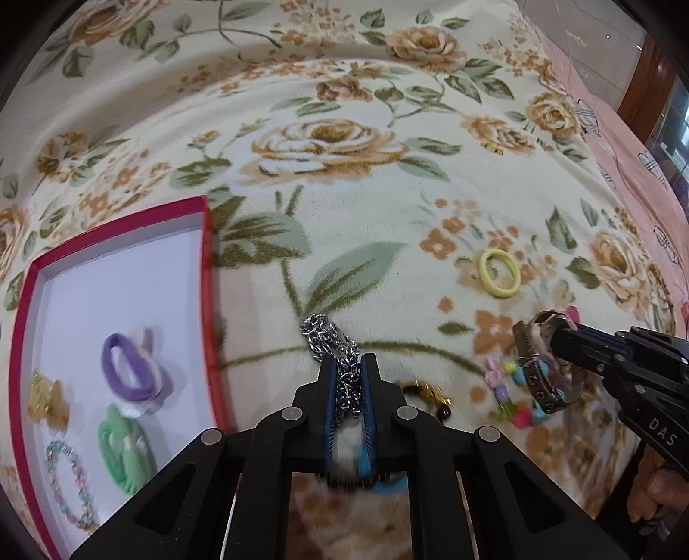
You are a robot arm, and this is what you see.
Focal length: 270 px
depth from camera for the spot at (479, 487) Relative to the camera, the spot at (479, 487) sits at a depth of 52 mm.
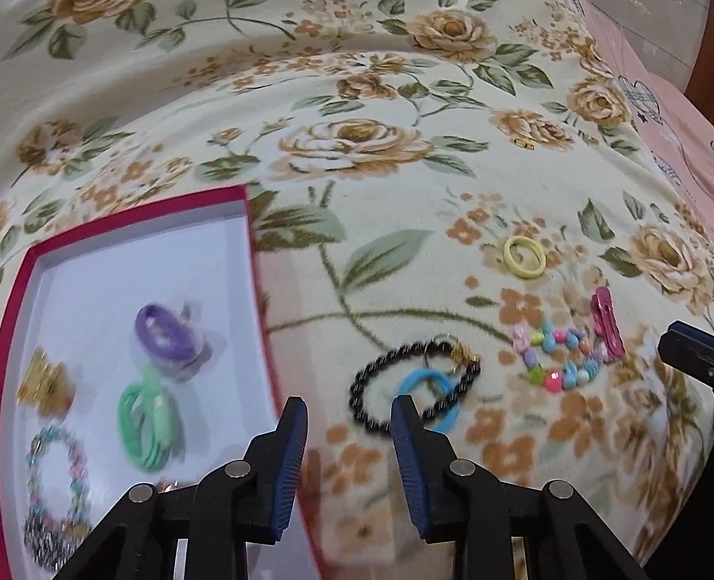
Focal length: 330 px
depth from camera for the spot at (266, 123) Relative to the camera, the spot at (266, 123) sits at a depth of 328 mm.
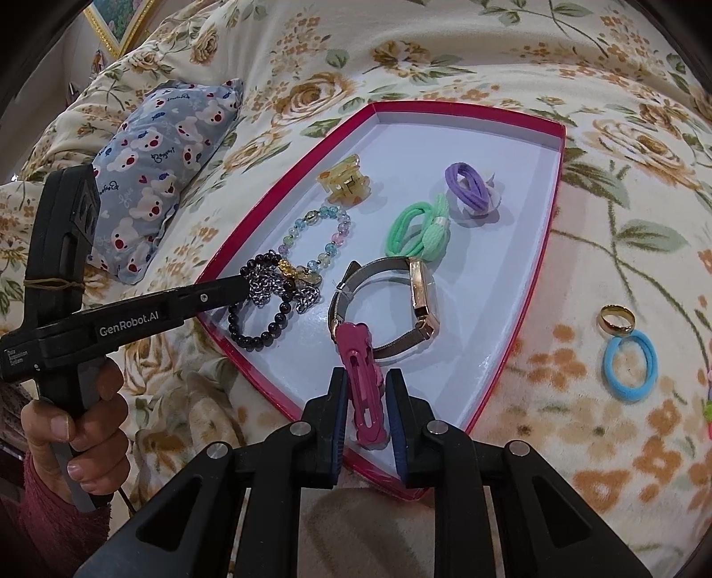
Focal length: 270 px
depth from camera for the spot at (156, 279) Relative to the camera, the spot at (156, 279) sits at a depth of 345 mm.
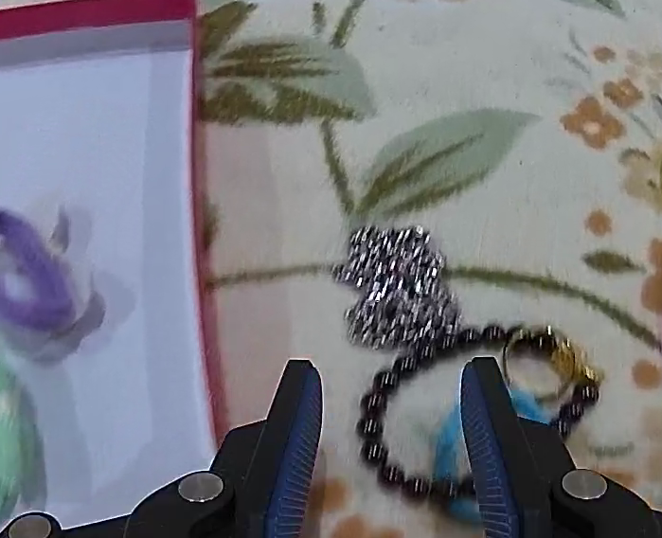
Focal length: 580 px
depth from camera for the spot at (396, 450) Relative to the camera, the spot at (396, 450) sits at a depth of 160 mm.
